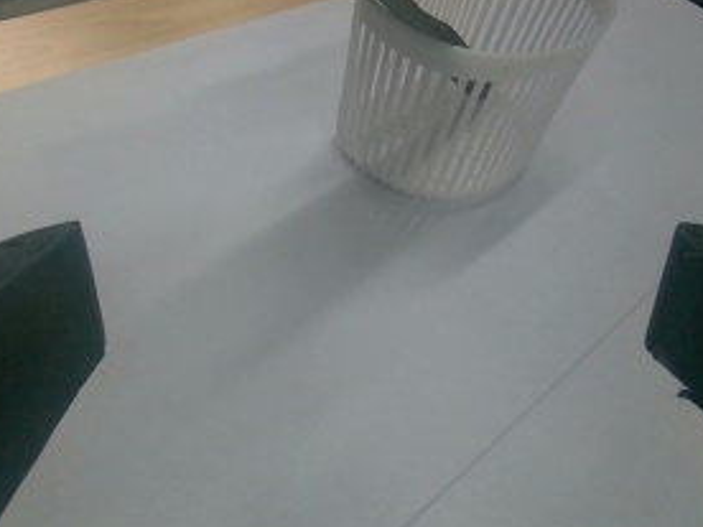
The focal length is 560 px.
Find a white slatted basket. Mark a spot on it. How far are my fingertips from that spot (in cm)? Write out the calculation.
Where the fingertips would meet: pixel (363, 269), depth ≈ 10.8 cm
White slatted basket: pixel (449, 108), depth ≈ 24.2 cm
Ahead = object depth − fingertip depth = 24.2 − 10.8 = 13.4 cm
Right of the fingertips ≈ 4.4 cm
Down from the fingertips ≈ -7.7 cm
Straight-line distance = √(ahead² + right² + down²) = √(13.4² + 4.4² + (-7.7)²) = 16.1 cm
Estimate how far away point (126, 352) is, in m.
0.223
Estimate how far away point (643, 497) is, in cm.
22.3
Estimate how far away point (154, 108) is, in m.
0.308
